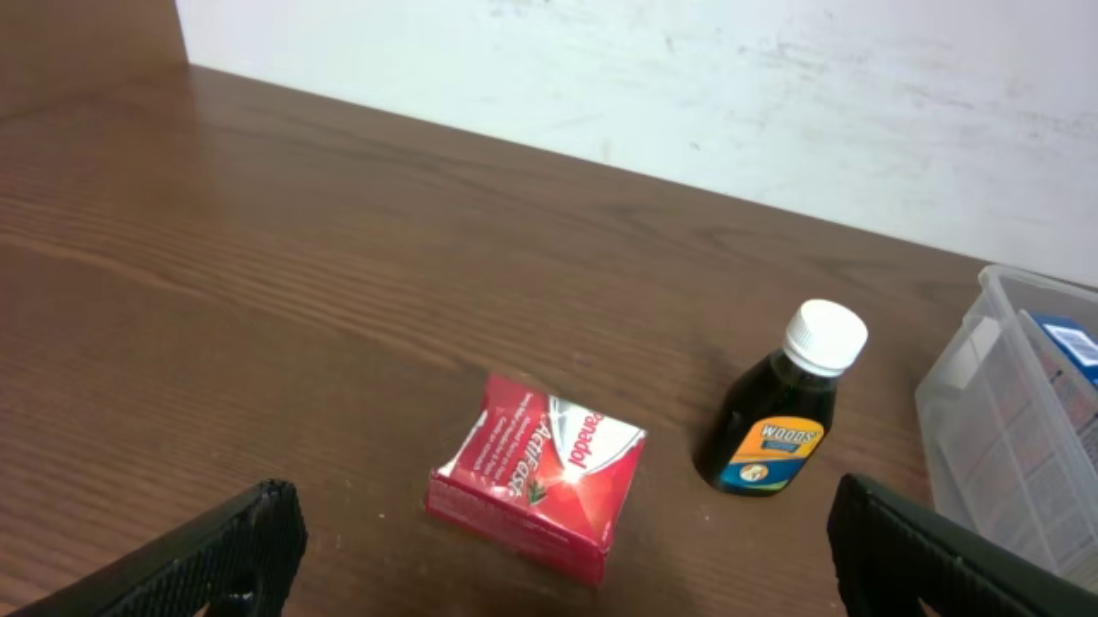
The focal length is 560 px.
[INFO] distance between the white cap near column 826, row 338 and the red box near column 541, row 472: 13.5 cm
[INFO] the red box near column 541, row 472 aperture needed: 7.5 cm
